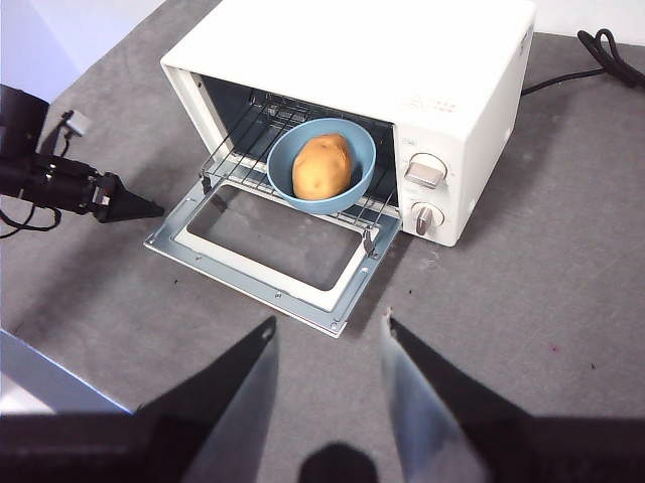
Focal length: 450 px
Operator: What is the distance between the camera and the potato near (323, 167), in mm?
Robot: I'd estimate 473 mm.
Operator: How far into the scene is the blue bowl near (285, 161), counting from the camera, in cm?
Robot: The camera is 51.4 cm from the blue bowl near (285, 161).
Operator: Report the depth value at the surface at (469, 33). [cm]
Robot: I'd say 44.8 cm.
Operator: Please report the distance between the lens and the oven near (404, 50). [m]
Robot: Roughly 0.448 m.
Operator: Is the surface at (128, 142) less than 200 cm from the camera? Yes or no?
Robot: yes
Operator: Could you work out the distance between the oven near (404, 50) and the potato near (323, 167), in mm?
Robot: Around 139 mm.
